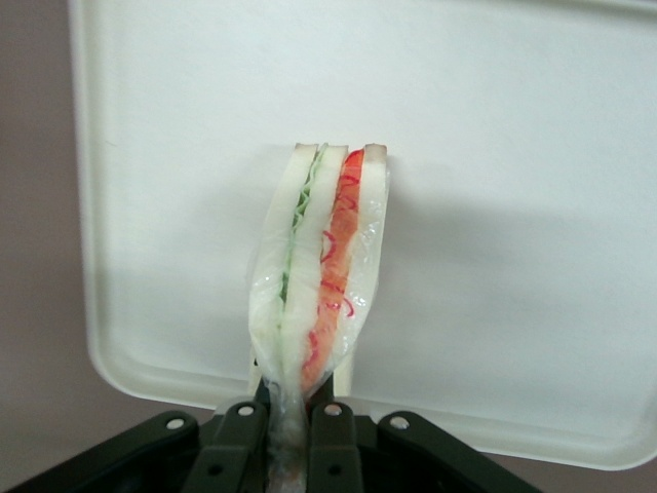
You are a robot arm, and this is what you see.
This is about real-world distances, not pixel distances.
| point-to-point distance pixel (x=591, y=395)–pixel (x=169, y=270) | 28 centimetres |
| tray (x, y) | (x=534, y=205) |
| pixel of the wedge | (x=316, y=271) |
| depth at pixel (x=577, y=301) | 24 centimetres |
